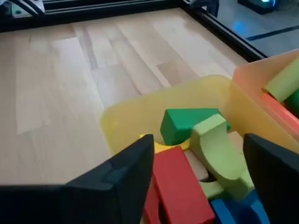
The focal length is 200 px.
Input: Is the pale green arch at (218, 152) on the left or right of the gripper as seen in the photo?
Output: Right.
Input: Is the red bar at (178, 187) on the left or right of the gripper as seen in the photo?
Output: Left.
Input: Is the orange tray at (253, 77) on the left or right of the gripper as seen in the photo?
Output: Right.
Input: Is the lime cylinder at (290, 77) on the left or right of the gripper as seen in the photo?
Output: Right.
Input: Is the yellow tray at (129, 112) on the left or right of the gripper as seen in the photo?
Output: Left.
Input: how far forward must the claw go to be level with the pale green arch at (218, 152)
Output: 4.8 centimetres.
